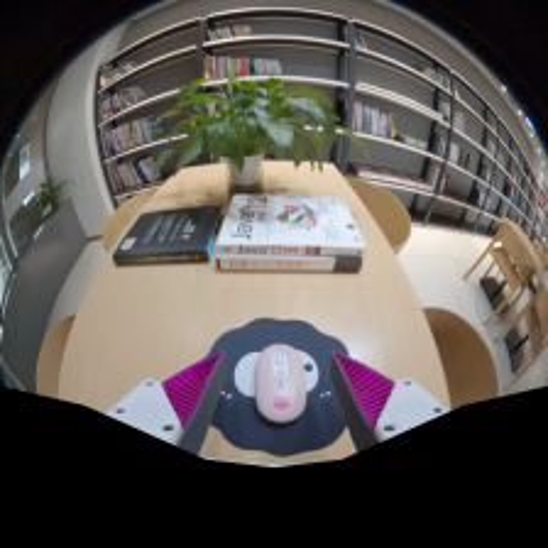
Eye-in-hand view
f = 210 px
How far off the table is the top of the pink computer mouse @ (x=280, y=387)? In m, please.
~0.040 metres.
